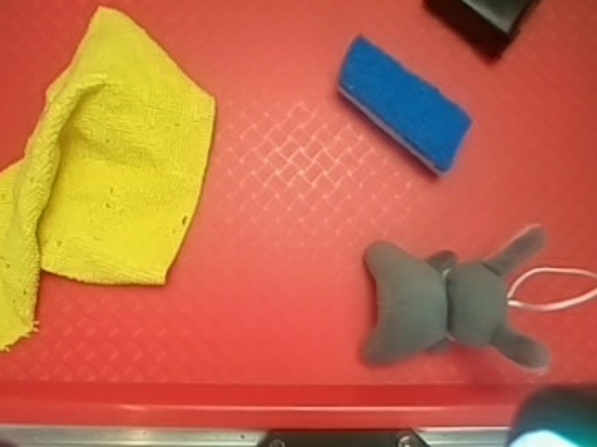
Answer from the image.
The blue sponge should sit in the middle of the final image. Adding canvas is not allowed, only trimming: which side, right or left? left
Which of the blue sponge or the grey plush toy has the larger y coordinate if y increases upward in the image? the blue sponge
